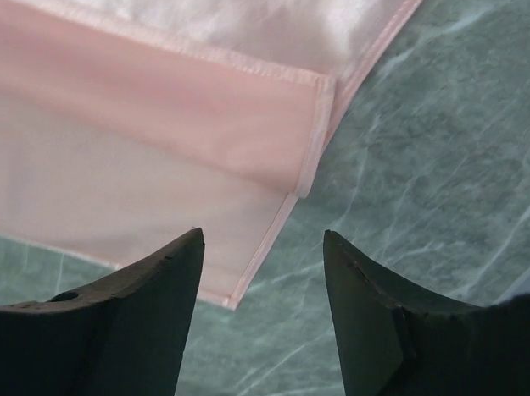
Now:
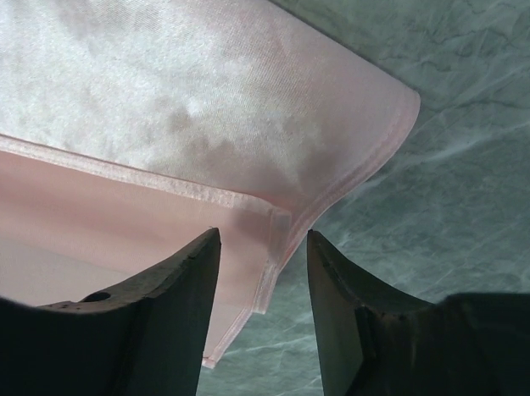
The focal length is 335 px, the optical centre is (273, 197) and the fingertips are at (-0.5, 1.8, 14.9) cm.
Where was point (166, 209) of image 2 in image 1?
[220, 80]
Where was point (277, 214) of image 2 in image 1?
[323, 84]
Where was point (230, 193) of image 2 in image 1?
[280, 65]
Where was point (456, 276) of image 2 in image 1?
[470, 164]
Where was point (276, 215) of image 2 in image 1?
[322, 85]
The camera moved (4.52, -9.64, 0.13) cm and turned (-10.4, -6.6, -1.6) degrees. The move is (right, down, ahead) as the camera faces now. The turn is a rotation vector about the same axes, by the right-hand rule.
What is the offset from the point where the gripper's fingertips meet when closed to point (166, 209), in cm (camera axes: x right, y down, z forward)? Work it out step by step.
In image 1: (220, 80)
Lens distortion: small
Without the rotation = (220, 80) rotated by (10.4, 6.6, 1.6) degrees = (261, 7)
Shift in y = 7 - 209 = -202 px
Pixels from centre = 7 - 197 = -190 px
Depth = (focal length * move down - pixels from centre * move ahead) / shift = (335 * (-9.64) - (-190) * 0.13) / (-202) = (-3229.4 - (-24.7)) / (-202) = -3204.7 / (-202) = 15.9 cm
Right of the camera = (x - centre x) * depth / focal length = (166 - 273) * 15.9 / 335 = -5.1 cm
Down from the camera = (y - centre y) * depth / focal length = (209 - 197) * 15.9 / 335 = 0.6 cm
Offset = (right, down, depth) - fingertips = (-5.1, 0.6, 15.9) - (-0.5, 1.8, 14.9) = (-4.6, -1.2, 1.0) cm
Between the fingers? no
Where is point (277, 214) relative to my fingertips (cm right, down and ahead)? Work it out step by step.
In image 1: (323, 84)
Lens distortion: small
Without the rotation = (323, 84) rotated by (10.4, 6.6, 1.6) degrees = (374, 9)
Shift in y = 9 - 214 = -205 px
Pixels from centre = 9 - 197 = -188 px
Depth = (focal length * move down - pixels from centre * move ahead) / shift = (335 * (-9.64) - (-188) * 0.13) / (-205) = (-3229.4 - (-24.44)) / (-205) = -3204.96 / (-205) = 15.6 cm
Right of the camera = (x - centre x) * depth / focal length = (277 - 273) * 15.6 / 335 = 0.2 cm
Down from the camera = (y - centre y) * depth / focal length = (214 - 197) * 15.6 / 335 = 0.8 cm
Offset = (right, down, depth) - fingertips = (0.2, 0.8, 15.6) - (-0.5, 1.8, 14.9) = (0.7, -1.0, 0.7) cm
Between the fingers? maybe
